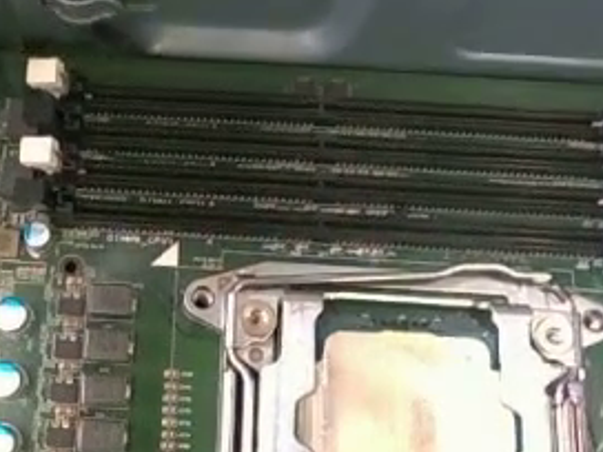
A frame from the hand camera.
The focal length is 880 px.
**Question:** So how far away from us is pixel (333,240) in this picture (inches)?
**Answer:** Approximately 8.6 inches

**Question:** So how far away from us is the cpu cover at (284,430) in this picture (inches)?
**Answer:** Approximately 7.9 inches

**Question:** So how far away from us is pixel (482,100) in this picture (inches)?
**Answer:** Approximately 9.2 inches

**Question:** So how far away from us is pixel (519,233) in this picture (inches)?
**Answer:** Approximately 8.9 inches

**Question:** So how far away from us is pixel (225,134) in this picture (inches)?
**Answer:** Approximately 8.7 inches

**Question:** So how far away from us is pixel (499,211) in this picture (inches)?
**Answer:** Approximately 8.9 inches

